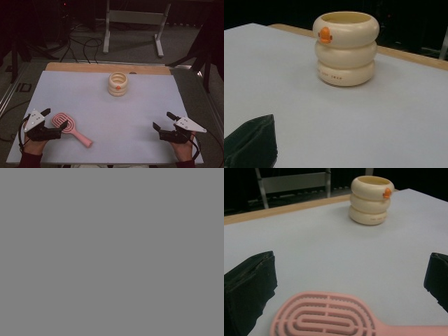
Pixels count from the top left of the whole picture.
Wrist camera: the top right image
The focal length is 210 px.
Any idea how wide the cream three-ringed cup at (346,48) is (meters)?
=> about 0.096 meters
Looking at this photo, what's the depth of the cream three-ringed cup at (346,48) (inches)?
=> about 12.1 inches
